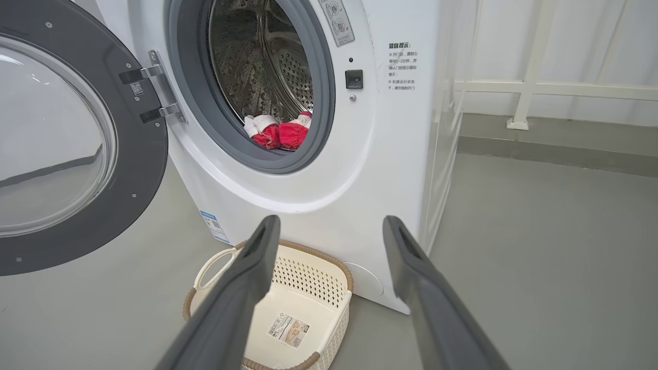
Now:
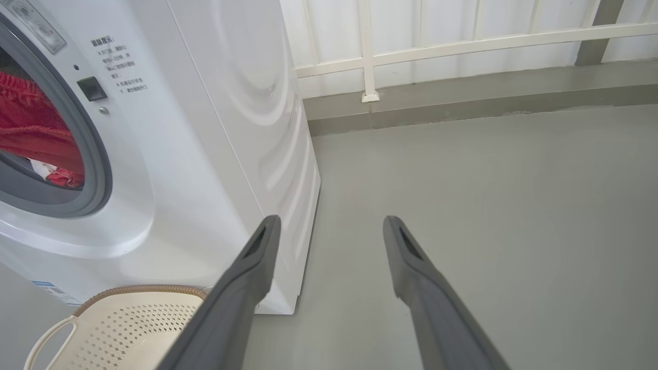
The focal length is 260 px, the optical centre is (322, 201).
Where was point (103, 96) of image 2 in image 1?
[360, 87]
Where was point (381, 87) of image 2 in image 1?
[531, 116]
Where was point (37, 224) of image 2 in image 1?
[235, 170]
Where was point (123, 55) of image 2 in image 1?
[411, 60]
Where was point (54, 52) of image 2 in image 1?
[339, 45]
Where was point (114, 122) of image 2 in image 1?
[355, 108]
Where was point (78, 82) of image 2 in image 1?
[346, 71]
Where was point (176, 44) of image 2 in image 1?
[444, 56]
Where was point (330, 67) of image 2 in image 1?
[481, 86]
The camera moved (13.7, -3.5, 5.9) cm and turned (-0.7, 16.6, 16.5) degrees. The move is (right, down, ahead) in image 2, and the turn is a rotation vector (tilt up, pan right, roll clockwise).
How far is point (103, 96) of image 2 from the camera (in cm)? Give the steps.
Match in image 1: (360, 87)
Lens distortion: small
Without the rotation = (360, 87) rotated by (0.7, -16.6, -16.5) degrees = (250, 86)
Shift in x = 250 - 103 = 147 px
Pixels from centre = 250 - 322 = -72 px
Depth = (focal length × move right - pixels from centre × move ahead) / shift = (260 × 13.7 - (-72) × 5.9) / 147 = (3562 - (-424.8)) / 147 = 3986.8 / 147 = 27.1 cm
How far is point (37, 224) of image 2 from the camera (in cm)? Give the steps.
Match in image 1: (235, 170)
Lens distortion: too large to triangulate
Depth by eye ≈ 43.0 cm
